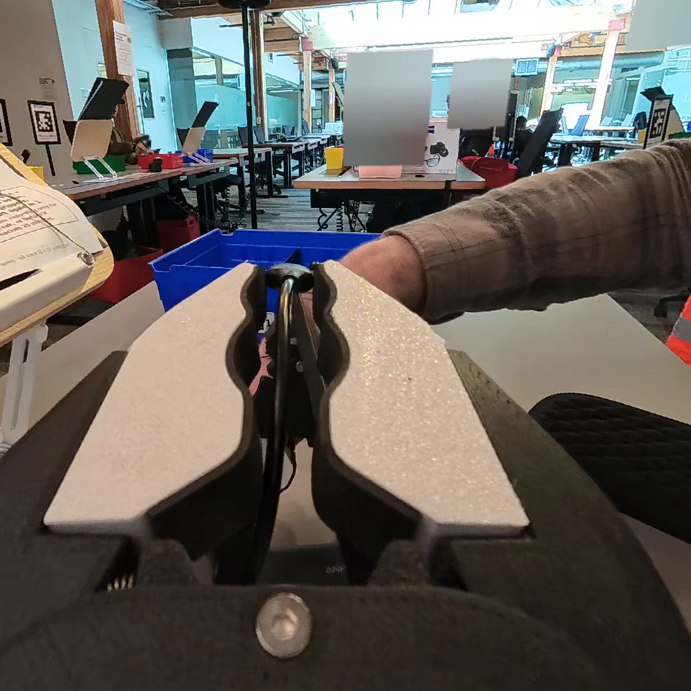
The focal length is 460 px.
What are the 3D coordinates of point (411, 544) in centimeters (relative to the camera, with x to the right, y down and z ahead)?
(0.8, 2.6, 6.4)

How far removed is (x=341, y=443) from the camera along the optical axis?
0.076 metres

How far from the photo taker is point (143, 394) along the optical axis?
0.261 feet

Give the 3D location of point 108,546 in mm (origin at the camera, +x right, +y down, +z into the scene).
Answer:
(-32, 26, 59)

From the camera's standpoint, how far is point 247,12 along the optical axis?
10.428 ft

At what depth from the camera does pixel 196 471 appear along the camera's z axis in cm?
6.8

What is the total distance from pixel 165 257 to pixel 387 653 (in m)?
0.598

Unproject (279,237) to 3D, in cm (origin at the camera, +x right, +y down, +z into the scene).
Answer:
(-11.4, -17.5, 71.4)

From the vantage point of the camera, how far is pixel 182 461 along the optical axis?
0.069 m

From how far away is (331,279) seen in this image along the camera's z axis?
11.5cm

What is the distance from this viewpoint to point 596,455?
38.8 cm

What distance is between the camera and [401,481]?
0.071 meters

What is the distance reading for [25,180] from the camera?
321 mm
